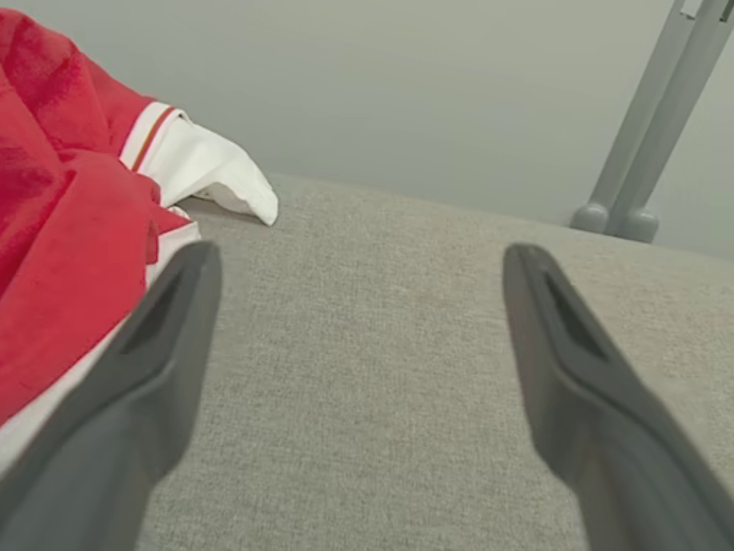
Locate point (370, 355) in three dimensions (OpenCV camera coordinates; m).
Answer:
(0.002, 0.036, 0.325)

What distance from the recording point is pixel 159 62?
0.679 metres

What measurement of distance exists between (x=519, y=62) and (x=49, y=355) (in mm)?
571

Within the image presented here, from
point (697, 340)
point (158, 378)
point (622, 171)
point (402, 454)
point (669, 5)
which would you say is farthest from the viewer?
point (622, 171)

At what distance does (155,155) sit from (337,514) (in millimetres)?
216

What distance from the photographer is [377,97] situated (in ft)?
2.304

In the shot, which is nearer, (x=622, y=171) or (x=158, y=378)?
(x=158, y=378)

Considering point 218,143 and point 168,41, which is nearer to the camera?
point 218,143

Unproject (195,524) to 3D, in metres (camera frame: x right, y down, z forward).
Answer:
(-0.058, 0.085, 0.244)

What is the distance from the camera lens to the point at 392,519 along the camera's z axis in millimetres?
262

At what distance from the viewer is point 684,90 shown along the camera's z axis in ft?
2.317

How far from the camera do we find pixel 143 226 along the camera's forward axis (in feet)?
0.886

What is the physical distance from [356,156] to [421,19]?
0.515ft

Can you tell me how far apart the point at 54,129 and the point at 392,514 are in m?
0.220

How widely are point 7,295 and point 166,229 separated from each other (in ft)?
0.339

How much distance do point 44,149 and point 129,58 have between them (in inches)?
18.74

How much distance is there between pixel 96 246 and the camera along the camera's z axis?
251mm

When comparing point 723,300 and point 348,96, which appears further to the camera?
point 348,96

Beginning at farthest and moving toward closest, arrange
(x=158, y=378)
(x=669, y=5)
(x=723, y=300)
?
(x=669, y=5), (x=723, y=300), (x=158, y=378)

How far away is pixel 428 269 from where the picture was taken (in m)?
0.391

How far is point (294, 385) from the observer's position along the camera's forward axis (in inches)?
11.78

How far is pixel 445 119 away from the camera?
0.718 m

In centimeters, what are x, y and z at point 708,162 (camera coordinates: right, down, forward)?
(36.6, -12.1, 75.3)
